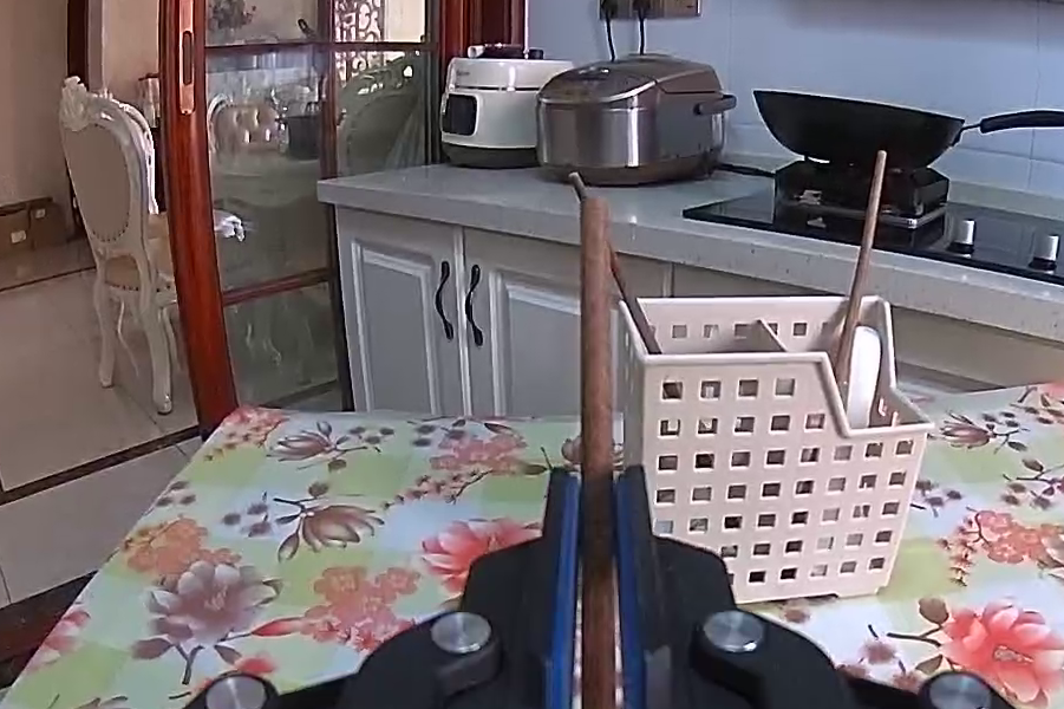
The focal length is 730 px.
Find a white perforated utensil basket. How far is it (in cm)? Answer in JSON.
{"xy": [762, 475], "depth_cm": 32.8}
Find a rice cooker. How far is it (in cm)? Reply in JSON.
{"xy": [485, 91], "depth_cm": 136.8}
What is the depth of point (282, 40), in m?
1.349
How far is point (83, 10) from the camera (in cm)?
409.7
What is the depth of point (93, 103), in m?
1.796
